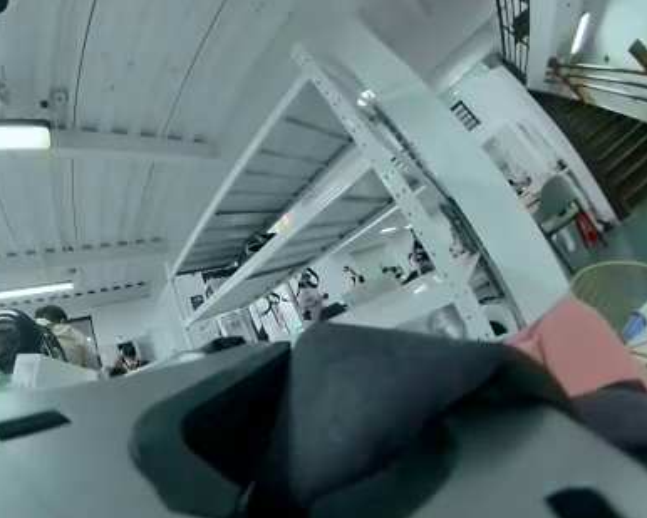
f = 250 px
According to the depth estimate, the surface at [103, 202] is 2.00 meters from the camera.
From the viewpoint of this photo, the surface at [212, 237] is 1.61 meters away.
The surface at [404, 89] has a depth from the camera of 0.97 meters.
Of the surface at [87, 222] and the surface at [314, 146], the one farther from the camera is the surface at [87, 222].
